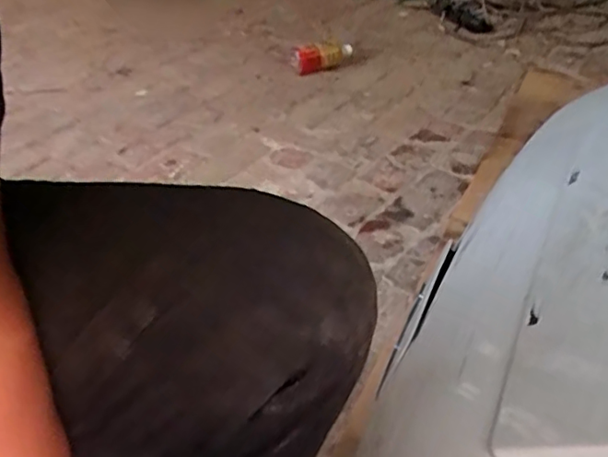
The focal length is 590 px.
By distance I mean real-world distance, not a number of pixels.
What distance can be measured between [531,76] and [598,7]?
68.8 centimetres

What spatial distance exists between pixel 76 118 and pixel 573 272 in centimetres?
152.6

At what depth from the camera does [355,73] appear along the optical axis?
1.807m

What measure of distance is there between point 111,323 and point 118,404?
1.88 inches

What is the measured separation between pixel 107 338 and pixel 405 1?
2.154 metres

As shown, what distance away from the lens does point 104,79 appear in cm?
187.4

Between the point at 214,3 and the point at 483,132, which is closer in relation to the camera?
the point at 483,132

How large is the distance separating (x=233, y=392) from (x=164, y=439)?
5.8cm

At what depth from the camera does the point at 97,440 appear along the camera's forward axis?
354 mm

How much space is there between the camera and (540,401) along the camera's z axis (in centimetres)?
40.0

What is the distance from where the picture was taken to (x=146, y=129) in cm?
153.4

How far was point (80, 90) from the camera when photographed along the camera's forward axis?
6.019 ft

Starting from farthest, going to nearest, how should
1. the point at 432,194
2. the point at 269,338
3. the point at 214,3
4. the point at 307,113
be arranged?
the point at 214,3
the point at 307,113
the point at 432,194
the point at 269,338

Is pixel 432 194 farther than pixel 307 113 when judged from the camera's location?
No

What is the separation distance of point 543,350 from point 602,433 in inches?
3.72

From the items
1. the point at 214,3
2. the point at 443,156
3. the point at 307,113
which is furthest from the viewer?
the point at 214,3

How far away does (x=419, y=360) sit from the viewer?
560 millimetres

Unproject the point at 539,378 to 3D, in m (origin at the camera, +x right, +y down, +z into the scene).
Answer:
(0.170, 0.108, 0.424)

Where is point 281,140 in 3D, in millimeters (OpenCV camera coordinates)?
(-59, -229, 1527)

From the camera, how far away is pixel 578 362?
41.6 cm

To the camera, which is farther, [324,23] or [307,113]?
[324,23]

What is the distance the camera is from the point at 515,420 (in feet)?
1.289

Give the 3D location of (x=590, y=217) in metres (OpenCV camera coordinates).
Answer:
(0.261, -0.010, 0.535)
